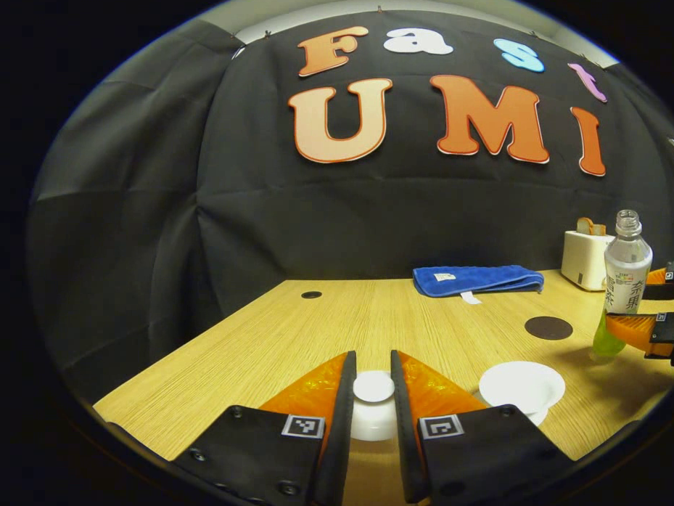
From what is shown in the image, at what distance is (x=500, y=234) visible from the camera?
55.6 centimetres

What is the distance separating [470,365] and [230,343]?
389 millimetres

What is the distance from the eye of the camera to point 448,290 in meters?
0.54

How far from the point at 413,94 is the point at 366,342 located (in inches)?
28.47

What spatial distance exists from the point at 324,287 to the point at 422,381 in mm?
573

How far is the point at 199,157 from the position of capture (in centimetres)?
59.8

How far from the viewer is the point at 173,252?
1.730ft

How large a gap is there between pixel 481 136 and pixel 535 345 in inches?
23.46

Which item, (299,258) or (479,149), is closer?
(479,149)

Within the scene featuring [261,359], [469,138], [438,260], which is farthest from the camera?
[438,260]

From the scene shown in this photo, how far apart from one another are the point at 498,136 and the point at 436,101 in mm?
209

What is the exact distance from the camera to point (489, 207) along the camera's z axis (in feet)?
1.78

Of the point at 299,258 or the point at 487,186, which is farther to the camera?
the point at 299,258

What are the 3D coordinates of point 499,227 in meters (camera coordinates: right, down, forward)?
(0.467, -0.088, 0.550)

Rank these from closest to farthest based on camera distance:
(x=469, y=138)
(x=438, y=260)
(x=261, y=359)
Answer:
(x=261, y=359) < (x=469, y=138) < (x=438, y=260)

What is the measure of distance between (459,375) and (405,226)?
0.48 meters

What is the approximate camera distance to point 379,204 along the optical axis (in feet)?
2.05

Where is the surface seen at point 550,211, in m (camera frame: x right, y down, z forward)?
(0.626, -0.148, 0.463)

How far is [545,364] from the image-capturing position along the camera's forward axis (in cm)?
18.9

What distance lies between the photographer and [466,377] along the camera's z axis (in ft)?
0.74

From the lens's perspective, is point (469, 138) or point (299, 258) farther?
point (299, 258)

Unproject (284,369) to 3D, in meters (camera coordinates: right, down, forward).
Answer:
(-0.080, 0.185, 0.288)

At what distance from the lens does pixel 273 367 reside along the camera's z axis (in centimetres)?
28.9
